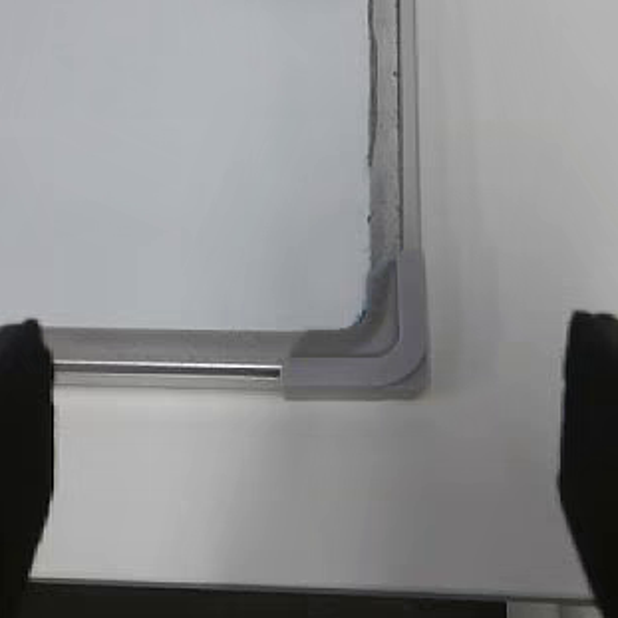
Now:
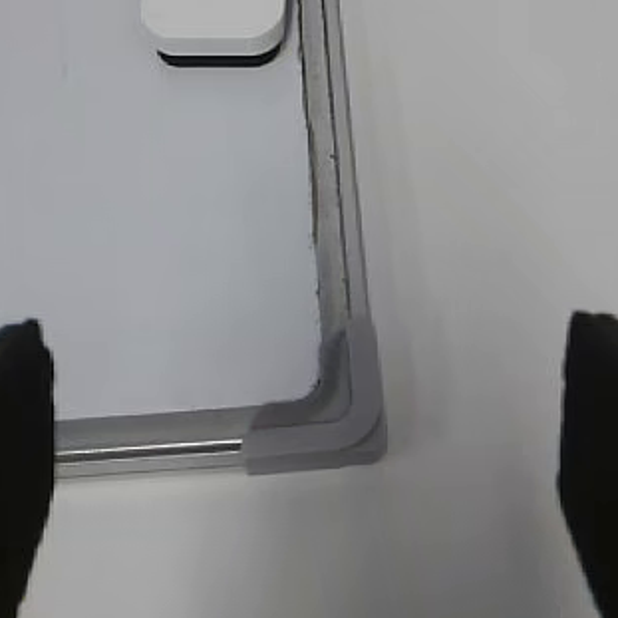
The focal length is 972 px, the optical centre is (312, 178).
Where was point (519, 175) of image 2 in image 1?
[593, 109]
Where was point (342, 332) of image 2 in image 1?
[392, 264]
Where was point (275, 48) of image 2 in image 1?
out of view
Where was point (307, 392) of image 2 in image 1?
[351, 322]
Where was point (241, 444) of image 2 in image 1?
[280, 370]
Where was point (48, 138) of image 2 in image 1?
[97, 29]
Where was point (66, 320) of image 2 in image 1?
[107, 225]
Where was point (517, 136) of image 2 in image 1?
[595, 65]
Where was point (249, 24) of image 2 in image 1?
out of view
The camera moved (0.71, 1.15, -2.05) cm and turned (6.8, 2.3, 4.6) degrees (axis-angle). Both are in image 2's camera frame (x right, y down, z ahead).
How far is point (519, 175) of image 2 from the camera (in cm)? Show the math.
Match in image 1: (593, 109)
Lens distortion: small
Corrected for the turn = (593, 109) rotated by (-6.8, -2.3, -4.6) degrees = (549, 204)
Parallax in x = 549 - 519 = 30 px
Pixels from centre = 549 - 312 = 237 px
Depth = (focal length * move right - pixels from centre * move ahead) / parallax = (972 * 0.71 - 237 * (-2.05)) / 30 = (690.12 - (-485.85)) / 30 = 1175.97 / 30 = 39.2 cm
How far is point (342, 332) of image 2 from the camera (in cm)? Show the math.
Match in image 1: (392, 264)
Lens distortion: small
Corrected for the turn = (392, 264) rotated by (-6.8, -2.3, -4.6) degrees = (365, 376)
Parallax in y = 376 - 332 = 44 px
Pixels from centre = 376 - 178 = 198 px
Depth = (focal length * move down - pixels from centre * move ahead) / parallax = (972 * 1.15 - 198 * (-2.05)) / 44 = (1117.8 - (-405.9)) / 44 = 1523.7 / 44 = 34.6 cm
